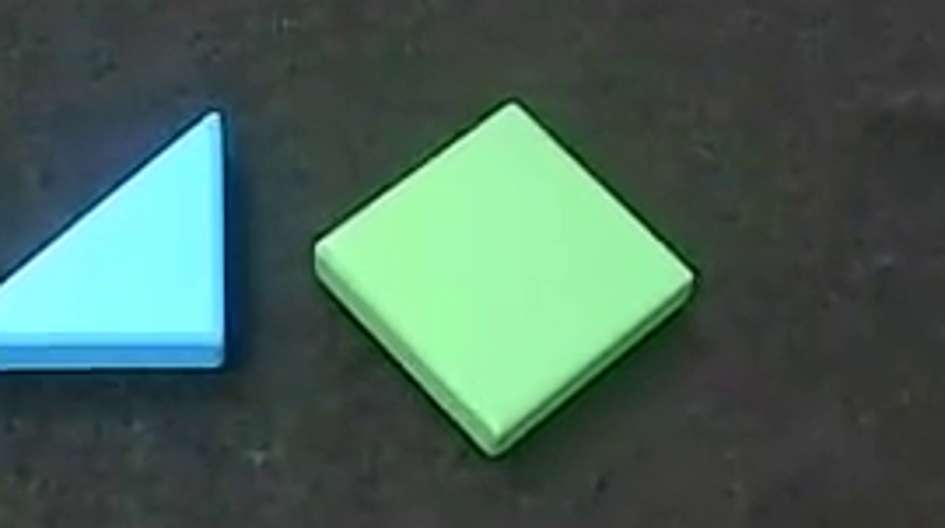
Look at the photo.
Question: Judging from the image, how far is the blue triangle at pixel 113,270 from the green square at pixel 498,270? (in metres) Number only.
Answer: 0.047

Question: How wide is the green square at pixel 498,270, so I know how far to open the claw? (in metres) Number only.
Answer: 0.035

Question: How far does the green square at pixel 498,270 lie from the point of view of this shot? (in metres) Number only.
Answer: 0.199

